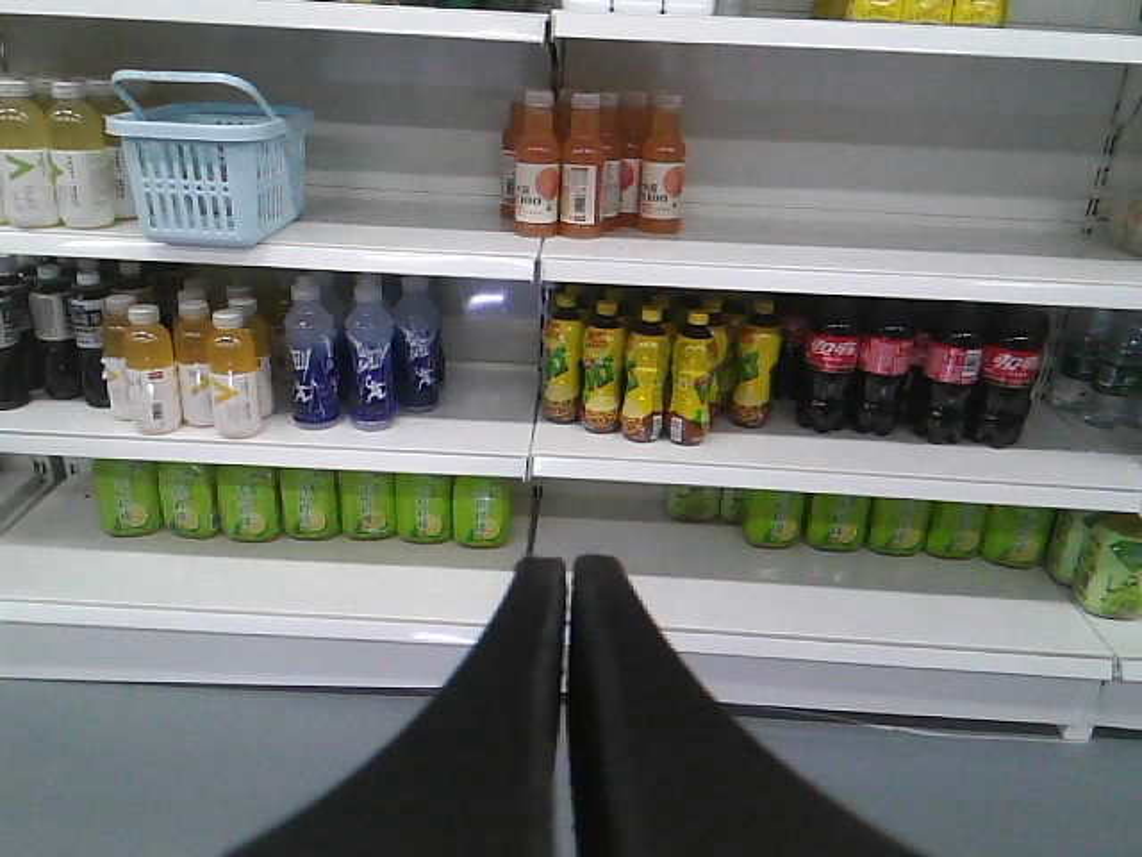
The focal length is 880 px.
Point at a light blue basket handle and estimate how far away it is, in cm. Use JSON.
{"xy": [125, 75], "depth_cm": 106.8}
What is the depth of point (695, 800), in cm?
6.5
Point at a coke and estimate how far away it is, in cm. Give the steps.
Pixel: (1012, 356)
Endpoints: (982, 370), (1032, 384)
Apparent span = sqrt((1032 - 982)^2 + (384 - 370)^2) = 52 px
True span ≈ 7.4 cm
Depth = focal length * true span / apparent span = 880 * 7.4 / 52 = 125.2 cm
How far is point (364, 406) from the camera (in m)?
1.339
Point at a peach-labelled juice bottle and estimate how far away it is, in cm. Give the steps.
Pixel: (537, 150)
Endpoints: (535, 236), (540, 90)
Apparent span = sqrt((540 - 535)^2 + (236 - 90)^2) = 146 px
True span ≈ 19.8 cm
Depth = focal length * true span / apparent span = 880 * 19.8 / 146 = 119.3 cm
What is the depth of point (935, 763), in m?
1.346
